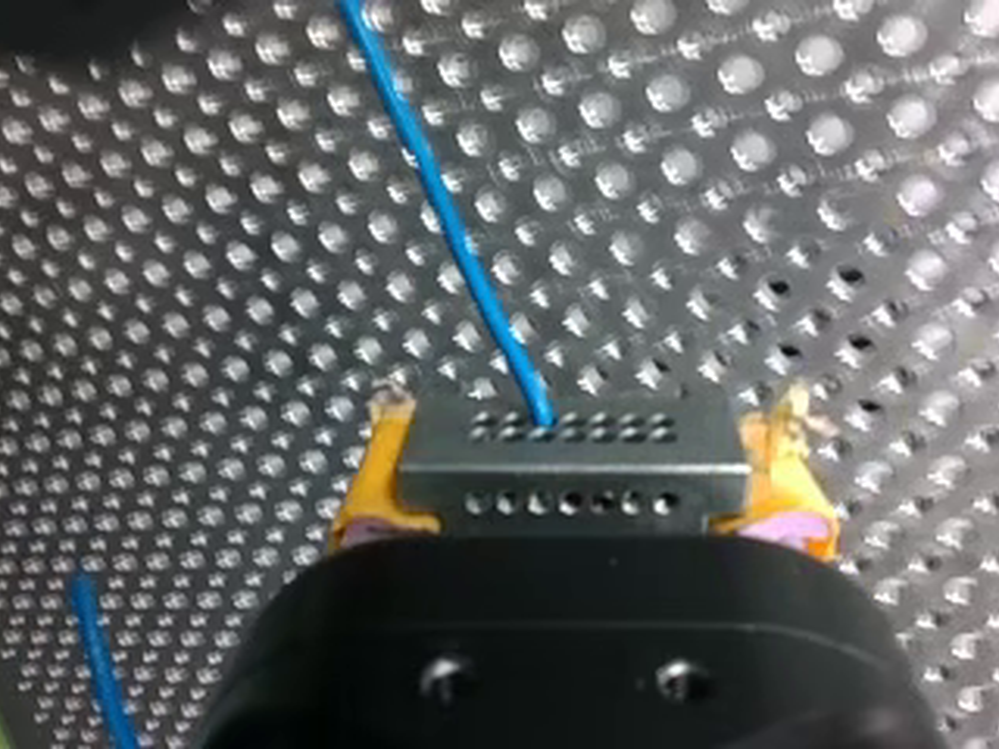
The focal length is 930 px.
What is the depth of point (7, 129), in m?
0.343
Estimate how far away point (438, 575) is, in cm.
8.6
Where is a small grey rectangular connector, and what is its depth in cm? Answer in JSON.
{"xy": [632, 469], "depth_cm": 11.5}
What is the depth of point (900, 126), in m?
0.237
